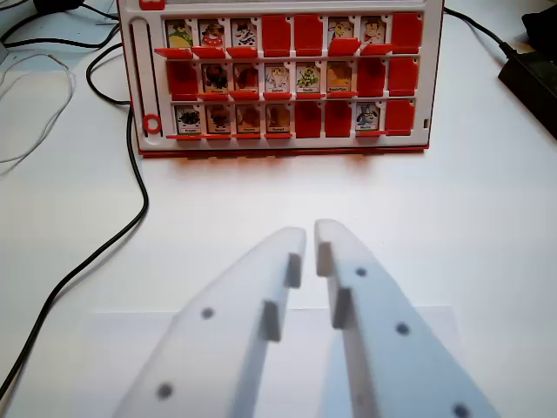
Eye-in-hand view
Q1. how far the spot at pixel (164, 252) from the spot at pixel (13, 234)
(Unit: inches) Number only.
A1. 5.7

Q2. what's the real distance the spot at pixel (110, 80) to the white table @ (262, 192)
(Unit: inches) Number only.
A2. 10.5

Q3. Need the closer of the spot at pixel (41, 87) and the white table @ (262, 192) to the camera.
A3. white table @ (262, 192)

